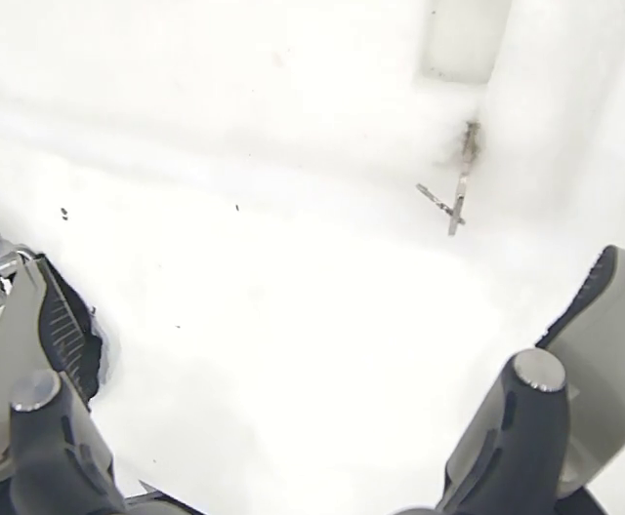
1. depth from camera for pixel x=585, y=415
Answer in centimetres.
8 centimetres.
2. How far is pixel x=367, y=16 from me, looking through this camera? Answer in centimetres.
15 centimetres.
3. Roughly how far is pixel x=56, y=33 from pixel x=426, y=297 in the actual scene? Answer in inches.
8 inches.
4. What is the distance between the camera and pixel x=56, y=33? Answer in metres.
0.19 metres.
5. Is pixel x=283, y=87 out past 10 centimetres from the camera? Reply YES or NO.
YES.
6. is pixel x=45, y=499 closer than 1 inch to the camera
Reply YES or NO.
NO.
